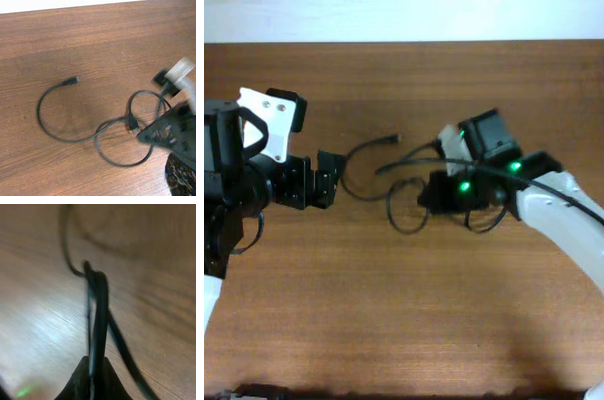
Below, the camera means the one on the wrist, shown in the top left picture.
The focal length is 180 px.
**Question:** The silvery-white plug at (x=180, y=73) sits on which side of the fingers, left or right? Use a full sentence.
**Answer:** To line up with the silvery-white plug at (x=180, y=73), the gripper must shift right.

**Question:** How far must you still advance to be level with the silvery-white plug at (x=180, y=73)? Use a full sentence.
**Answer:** The fingertips would draw even with the silvery-white plug at (x=180, y=73) after a forward move of 167 mm.

